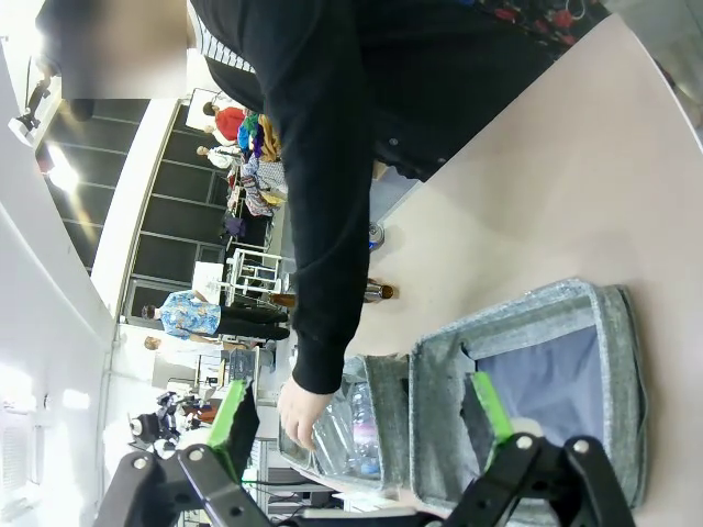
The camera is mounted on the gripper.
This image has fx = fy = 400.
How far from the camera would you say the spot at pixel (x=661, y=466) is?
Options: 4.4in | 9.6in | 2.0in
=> 9.6in
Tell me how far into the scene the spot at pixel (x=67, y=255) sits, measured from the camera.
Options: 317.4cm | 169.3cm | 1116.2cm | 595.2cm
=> 317.4cm
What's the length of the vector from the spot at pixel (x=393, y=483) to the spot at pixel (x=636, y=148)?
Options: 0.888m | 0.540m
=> 0.540m
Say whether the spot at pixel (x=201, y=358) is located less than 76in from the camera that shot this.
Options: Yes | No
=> No
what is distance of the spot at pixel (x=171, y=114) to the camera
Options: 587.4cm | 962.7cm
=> 587.4cm
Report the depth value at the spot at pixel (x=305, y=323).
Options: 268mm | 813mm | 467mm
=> 467mm
